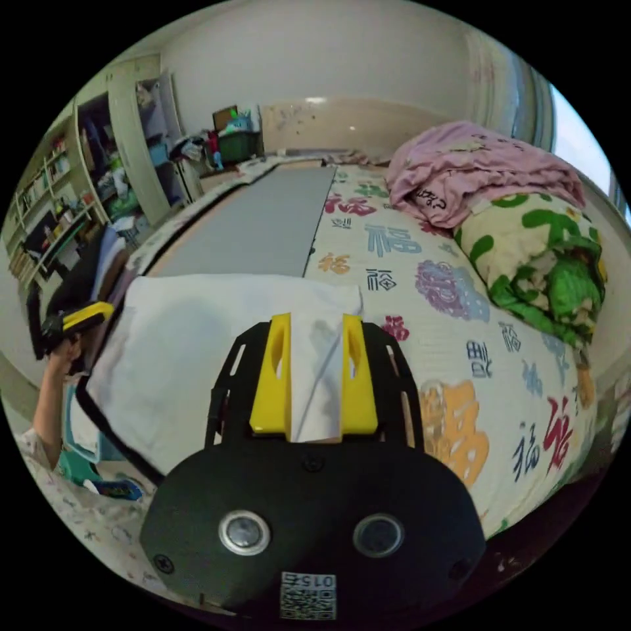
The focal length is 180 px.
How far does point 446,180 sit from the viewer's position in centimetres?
59.5

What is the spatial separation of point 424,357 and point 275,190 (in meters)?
1.347

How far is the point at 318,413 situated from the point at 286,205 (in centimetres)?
102.1

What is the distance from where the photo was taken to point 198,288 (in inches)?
20.41

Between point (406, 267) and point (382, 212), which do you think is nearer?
point (406, 267)

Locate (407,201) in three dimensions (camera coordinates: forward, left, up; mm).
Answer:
(835, -513, 677)

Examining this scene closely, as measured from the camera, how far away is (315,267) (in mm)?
595

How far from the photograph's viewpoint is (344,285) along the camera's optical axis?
0.544 metres

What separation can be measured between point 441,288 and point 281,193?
3.634 ft

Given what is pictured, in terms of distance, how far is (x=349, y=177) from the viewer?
122.8 cm

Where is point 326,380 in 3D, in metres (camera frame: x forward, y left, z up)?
(0.399, -0.024, -0.130)

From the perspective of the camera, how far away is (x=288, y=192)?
1.050m

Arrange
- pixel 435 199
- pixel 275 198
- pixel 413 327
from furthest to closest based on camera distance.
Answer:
1. pixel 275 198
2. pixel 435 199
3. pixel 413 327

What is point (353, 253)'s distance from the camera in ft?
2.067

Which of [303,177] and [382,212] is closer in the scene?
[382,212]

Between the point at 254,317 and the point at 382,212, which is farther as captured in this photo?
the point at 382,212

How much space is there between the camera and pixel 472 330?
43.1cm

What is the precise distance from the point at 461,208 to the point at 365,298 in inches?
28.15

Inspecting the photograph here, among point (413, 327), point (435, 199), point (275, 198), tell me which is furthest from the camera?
point (275, 198)

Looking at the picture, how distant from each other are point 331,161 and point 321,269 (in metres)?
1.924

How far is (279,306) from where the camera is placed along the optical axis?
0.494m

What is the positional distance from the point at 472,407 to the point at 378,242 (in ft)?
2.091

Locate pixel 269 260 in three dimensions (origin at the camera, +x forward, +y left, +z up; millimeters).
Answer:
(633, 168, 222)
